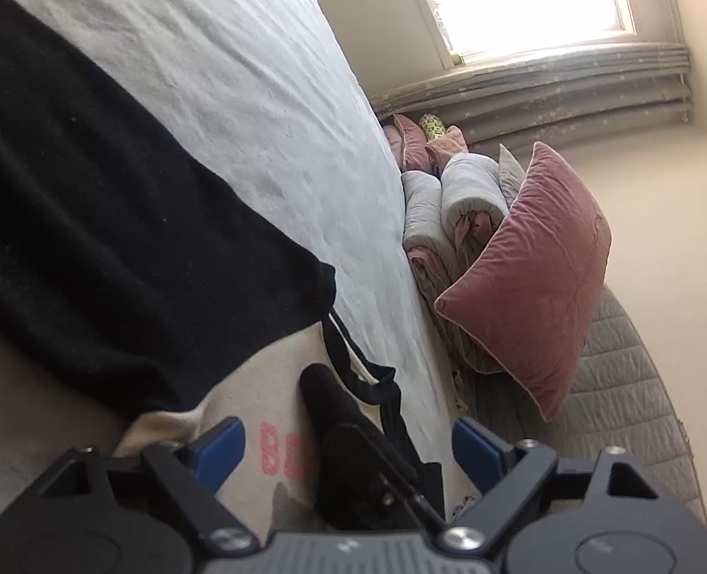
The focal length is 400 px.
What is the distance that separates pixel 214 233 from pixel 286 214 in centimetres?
11.6

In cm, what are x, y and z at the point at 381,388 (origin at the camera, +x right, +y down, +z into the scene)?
(2.7, 9.7, 37.5)

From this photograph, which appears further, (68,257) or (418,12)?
(418,12)

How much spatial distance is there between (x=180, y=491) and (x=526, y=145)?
2601 mm

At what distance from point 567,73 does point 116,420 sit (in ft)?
8.294

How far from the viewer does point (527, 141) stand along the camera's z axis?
2.199 metres

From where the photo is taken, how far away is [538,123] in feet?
6.891

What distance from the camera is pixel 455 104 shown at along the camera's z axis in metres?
2.047

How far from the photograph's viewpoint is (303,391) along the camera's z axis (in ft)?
0.797

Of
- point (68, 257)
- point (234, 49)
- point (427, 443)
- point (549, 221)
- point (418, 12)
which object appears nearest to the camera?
point (68, 257)

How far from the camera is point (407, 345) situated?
587 millimetres

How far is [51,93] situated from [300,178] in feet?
0.894

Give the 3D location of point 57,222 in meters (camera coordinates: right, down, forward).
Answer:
(-0.094, -0.023, 0.101)

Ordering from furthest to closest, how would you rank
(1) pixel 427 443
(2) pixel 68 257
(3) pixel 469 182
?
(3) pixel 469 182
(1) pixel 427 443
(2) pixel 68 257

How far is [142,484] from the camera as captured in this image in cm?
8.0

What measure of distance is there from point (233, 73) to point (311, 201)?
0.487 feet

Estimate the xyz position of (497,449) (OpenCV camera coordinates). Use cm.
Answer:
(4.4, 4.8, 10.8)

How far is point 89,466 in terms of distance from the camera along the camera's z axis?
73mm

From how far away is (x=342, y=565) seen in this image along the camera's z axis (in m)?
0.051

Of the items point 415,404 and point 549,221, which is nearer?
point 415,404

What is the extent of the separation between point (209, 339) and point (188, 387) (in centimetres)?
3.5

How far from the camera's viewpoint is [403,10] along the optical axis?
1827mm

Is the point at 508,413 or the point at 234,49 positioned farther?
the point at 508,413
